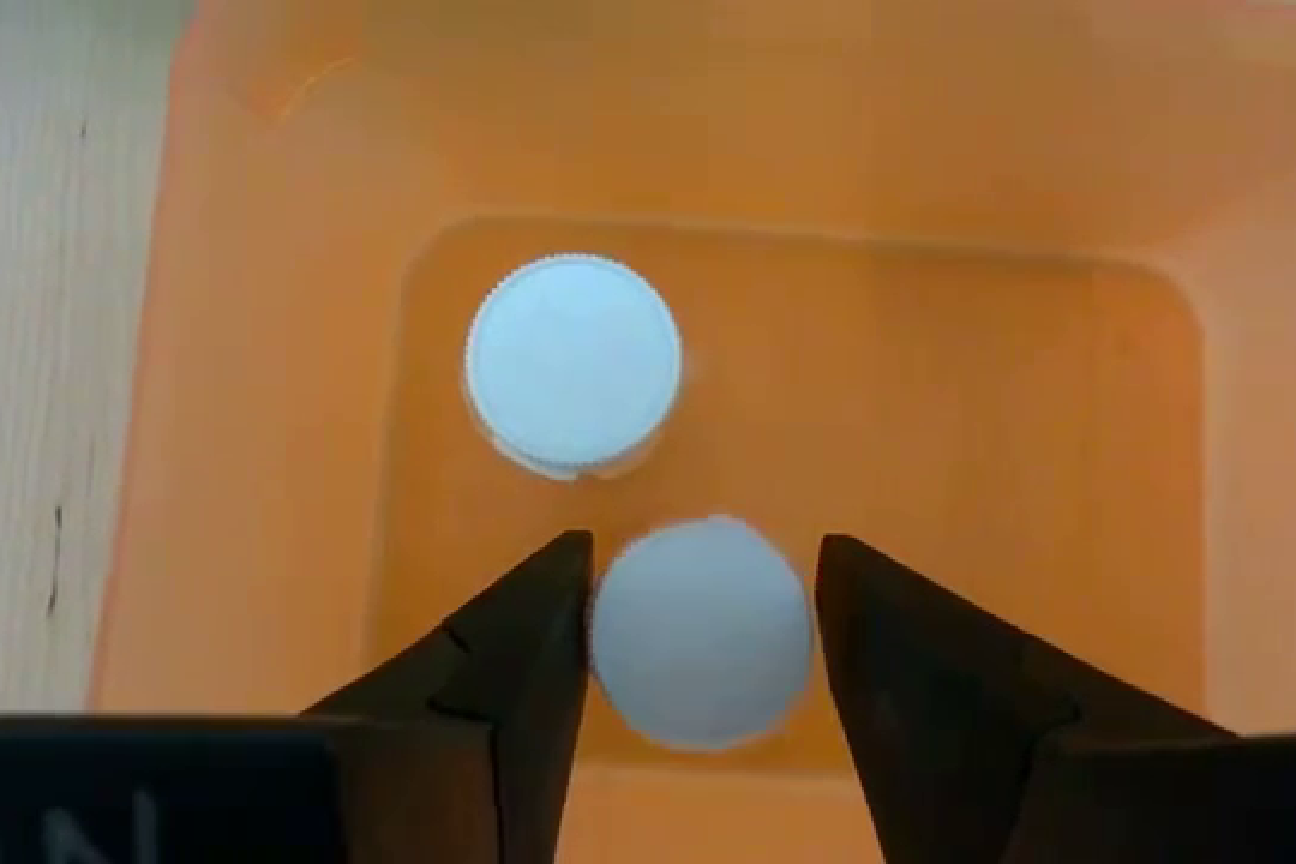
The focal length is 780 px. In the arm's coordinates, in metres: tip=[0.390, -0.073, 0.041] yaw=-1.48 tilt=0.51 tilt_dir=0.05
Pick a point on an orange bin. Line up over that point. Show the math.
Orange bin: at (997, 219)
Where the gripper would land: (709, 576)
Gap right in the picture ≈ 0.061 m
Gap up in the picture ≈ 0.069 m
Picture right, in the arm's axes = (cos(yaw), sin(yaw)) = (cos(-1.48), sin(-1.48)) = (0.091, -0.996)
Picture up, in the arm's axes = (-sin(yaw), cos(yaw)) = (0.996, 0.091)
Move = gap right · picture right + gap up · picture up = 0.061 · (0.091, -0.996) + 0.069 · (0.996, 0.091) = (0.074, -0.054) m
New position = tip + move = (0.390, -0.073) + (0.074, -0.054) = (0.464, -0.127) m
Distance to move = √(0.074² + (-0.054)²) = 0.092 m
Lined up before the move (within 0.02 m)? 0.092 ≥ 0.02, so no
